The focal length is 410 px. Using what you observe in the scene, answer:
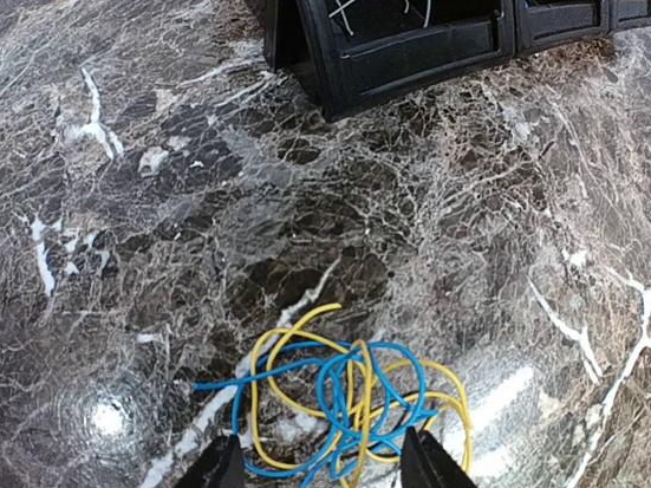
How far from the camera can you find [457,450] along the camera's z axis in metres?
0.156

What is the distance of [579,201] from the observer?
0.203 metres

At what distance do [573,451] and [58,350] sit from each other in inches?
9.81

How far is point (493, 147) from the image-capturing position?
0.671 feet

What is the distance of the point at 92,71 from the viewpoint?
0.188m

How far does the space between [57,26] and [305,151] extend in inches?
7.46

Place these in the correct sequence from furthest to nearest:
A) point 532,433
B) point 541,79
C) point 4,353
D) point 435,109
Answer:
point 541,79 → point 435,109 → point 532,433 → point 4,353

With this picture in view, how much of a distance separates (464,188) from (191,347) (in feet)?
0.484

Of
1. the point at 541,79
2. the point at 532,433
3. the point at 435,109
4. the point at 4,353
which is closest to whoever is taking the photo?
the point at 4,353

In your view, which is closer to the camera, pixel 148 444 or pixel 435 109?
pixel 148 444

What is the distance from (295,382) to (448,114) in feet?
0.515

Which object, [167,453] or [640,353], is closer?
[167,453]

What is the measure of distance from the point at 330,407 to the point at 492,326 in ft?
0.270

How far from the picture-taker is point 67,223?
0.532ft

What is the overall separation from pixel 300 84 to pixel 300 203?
67 millimetres

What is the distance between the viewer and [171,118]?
18.4 centimetres

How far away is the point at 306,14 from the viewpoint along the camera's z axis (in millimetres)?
135

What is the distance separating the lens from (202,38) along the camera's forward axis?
7.95 inches

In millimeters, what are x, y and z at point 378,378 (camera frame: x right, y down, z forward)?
(22, 55, 159)

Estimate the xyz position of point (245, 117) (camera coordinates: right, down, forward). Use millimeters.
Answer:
(-39, -62, 189)

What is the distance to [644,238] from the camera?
0.672ft

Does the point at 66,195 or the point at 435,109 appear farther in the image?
the point at 435,109

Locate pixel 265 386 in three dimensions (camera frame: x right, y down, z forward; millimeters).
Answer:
(-24, 57, 155)
